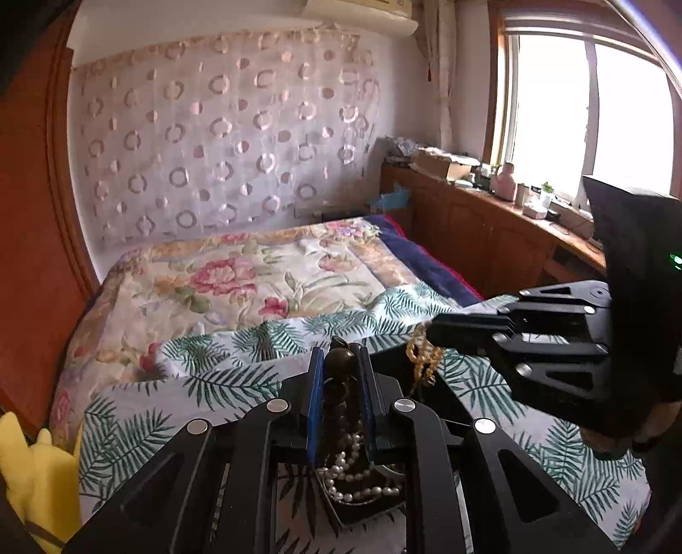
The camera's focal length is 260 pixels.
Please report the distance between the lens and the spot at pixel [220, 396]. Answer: 236 millimeters
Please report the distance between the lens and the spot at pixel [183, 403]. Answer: 221 millimeters
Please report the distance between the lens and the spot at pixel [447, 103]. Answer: 1537 millimeters
